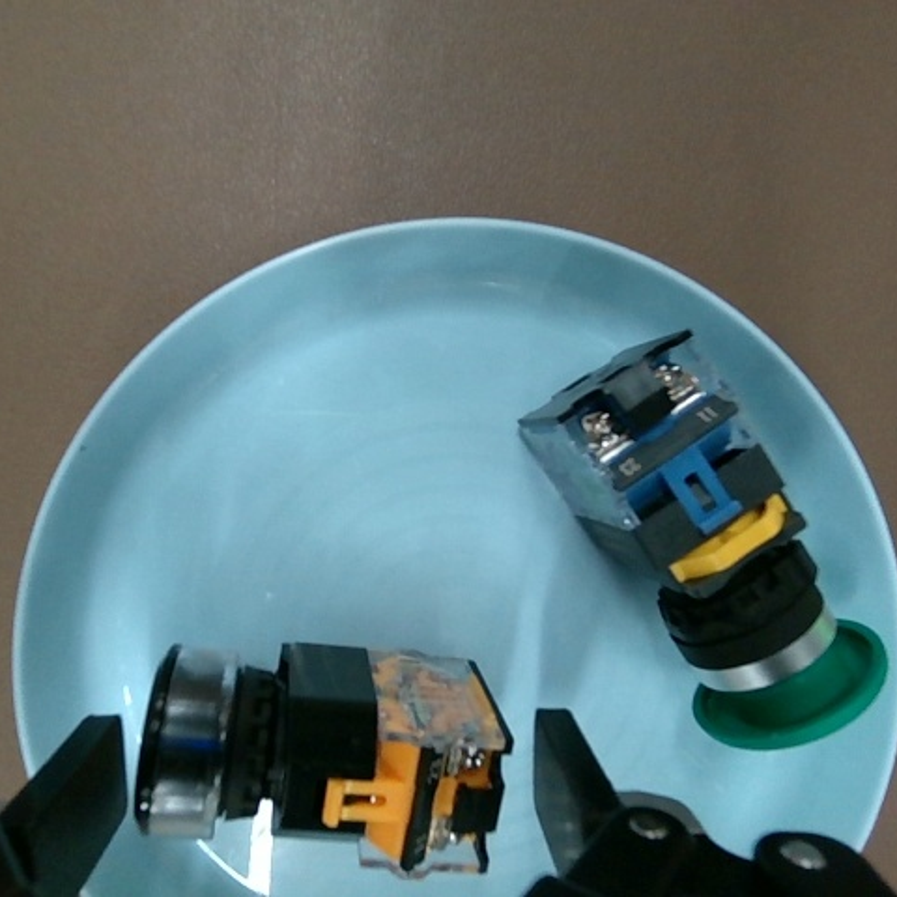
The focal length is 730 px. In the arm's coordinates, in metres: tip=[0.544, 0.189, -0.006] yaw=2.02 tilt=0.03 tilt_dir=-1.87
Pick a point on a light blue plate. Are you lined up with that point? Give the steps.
Light blue plate: pixel (303, 468)
Going straight down, the gripper lands at: (332, 730)
Error right in the picture ≈ -0.005 m
Error up in the picture ≈ 0.059 m
Picture right, in the arm's axes = (cos(yaw), sin(yaw)) = (cos(2.02), sin(2.02)) = (-0.434, 0.901)
Picture up, in the arm's axes = (-sin(yaw), cos(yaw)) = (-0.901, -0.434)
Move = error right × picture right + error up × picture up = -0.005 × (-0.434, 0.901) + 0.059 × (-0.901, -0.434) = (-0.051, -0.030) m
New position = tip + move = (0.544, 0.189) + (-0.051, -0.030) = (0.493, 0.159) m
Length of the move = √((-0.051)² + (-0.030)²) = 0.059 m
Lined up (within 0.02 m)? 0.059 ≥ 0.02, so no
